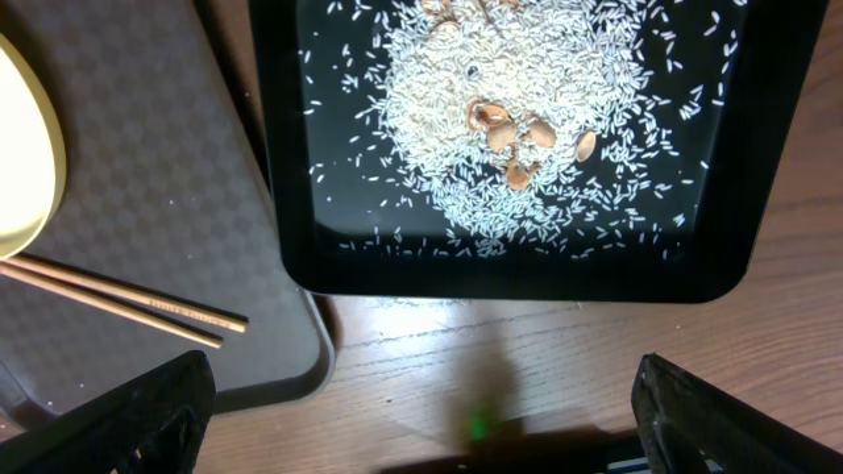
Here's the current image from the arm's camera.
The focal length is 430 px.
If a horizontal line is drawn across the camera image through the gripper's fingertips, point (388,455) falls below it.
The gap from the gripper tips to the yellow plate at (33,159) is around 33.1 centimetres.
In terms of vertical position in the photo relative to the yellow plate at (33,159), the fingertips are further down.
